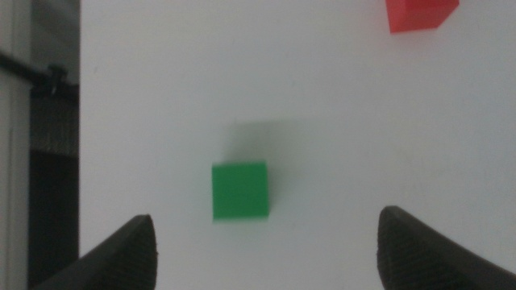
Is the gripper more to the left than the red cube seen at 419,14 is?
yes
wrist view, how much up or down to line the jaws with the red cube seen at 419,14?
Move 6.4 cm up.
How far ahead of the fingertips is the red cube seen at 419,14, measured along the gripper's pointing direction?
Roughly 26.9 cm.
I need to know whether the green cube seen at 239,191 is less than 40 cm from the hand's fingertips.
yes
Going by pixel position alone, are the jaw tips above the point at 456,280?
Yes.
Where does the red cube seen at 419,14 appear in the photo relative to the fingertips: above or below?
The red cube seen at 419,14 appears above the fingertips in the photo.
